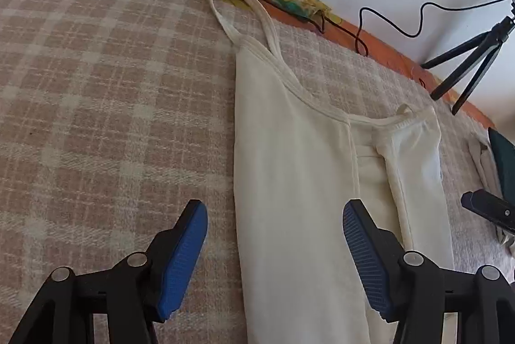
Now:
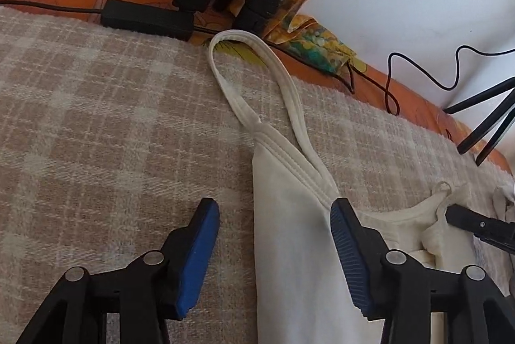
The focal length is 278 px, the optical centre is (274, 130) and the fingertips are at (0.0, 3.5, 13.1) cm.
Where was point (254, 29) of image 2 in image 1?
out of view
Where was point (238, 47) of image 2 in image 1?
out of view
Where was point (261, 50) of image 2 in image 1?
out of view
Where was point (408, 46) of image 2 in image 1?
[375, 1]
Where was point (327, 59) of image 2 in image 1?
[302, 8]
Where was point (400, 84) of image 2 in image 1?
[372, 36]
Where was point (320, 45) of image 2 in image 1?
[299, 0]
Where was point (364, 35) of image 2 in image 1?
out of view
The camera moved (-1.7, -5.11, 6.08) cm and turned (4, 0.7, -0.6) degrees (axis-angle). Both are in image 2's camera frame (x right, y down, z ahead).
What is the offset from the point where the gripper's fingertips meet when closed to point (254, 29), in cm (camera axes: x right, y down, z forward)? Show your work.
In image 1: out of view, so can't triangulate
Depth by eye ≈ 19.0 cm
Right of the camera ≈ -1.5 cm
Down from the camera ≈ -7.2 cm
From the fingertips = (right, down, depth) − fingertips = (-1.5, -7.2, 19.0) − (0.0, 3.5, 13.1) = (-1.5, -10.7, 5.9) cm
Would closing now pinch that exact spot? no
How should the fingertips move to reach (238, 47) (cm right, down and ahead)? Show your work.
In image 1: out of view, so can't triangulate
Depth by eye ≈ 19.5 cm
Right of the camera ≈ -2.6 cm
Down from the camera ≈ -6.0 cm
From the fingertips = (right, down, depth) − fingertips = (-2.6, -6.0, 19.5) − (0.0, 3.5, 13.1) = (-2.6, -9.5, 6.4) cm
Would closing now pinch that exact spot? no
